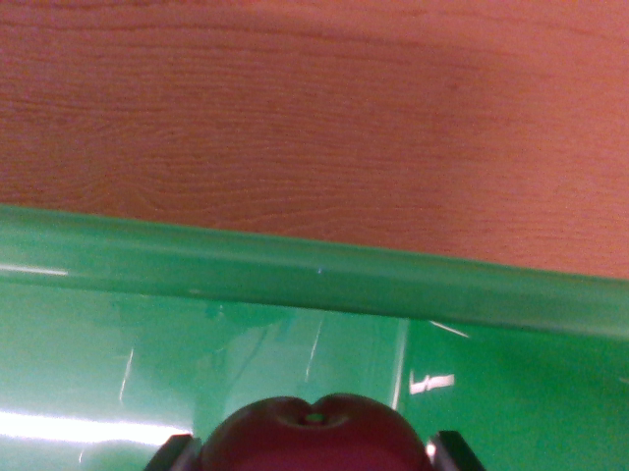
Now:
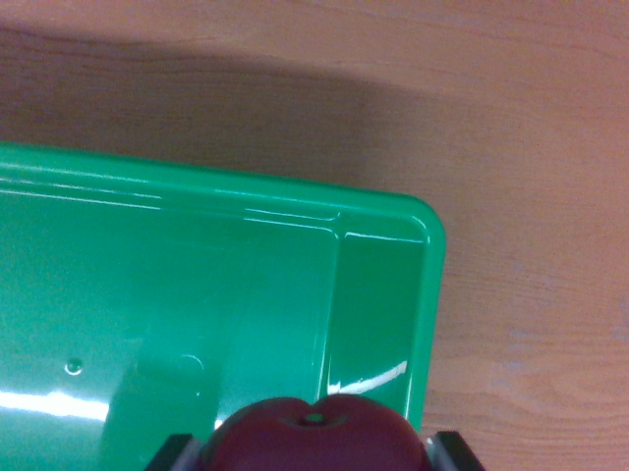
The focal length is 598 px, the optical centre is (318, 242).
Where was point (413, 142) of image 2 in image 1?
[534, 151]
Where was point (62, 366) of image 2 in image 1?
out of view
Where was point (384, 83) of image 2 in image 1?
[491, 51]
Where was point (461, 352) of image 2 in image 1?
out of view
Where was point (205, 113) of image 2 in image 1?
[184, 101]
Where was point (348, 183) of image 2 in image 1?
[425, 221]
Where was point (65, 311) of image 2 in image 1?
out of view
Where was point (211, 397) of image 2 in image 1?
out of view
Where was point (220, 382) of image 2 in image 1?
out of view
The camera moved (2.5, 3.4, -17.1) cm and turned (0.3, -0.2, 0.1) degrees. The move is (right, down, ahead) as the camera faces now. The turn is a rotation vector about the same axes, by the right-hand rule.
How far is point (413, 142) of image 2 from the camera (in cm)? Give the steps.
Same point in image 1: (534, 151)
Lens distortion: small
Without the rotation = (534, 151) rotated by (-0.3, 0.2, -0.1) degrees = (536, 154)
Shift in x = 536 - 413 = 123 px
Pixels from centre = 536 - 318 = 218 px
Depth = (focal length × move right - pixels from centre × move ahead) / shift = (598 × 2.5 - 218 × (-17.1)) / 123 = (1495 - (-3727.8)) / 123 = 5222.8 / 123 = 42.5 cm
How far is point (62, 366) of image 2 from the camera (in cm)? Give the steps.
Same point in image 1: out of view, so can't triangulate
Depth ≈ 40.7 cm
